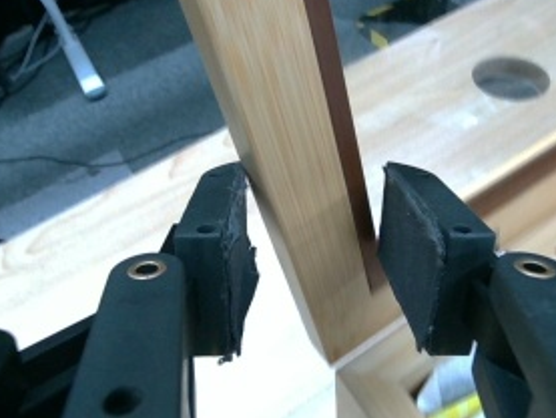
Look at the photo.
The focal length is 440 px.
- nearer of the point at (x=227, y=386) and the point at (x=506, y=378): the point at (x=506, y=378)
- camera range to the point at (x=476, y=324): 7.7 centimetres
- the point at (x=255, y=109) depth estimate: 8.3 centimetres
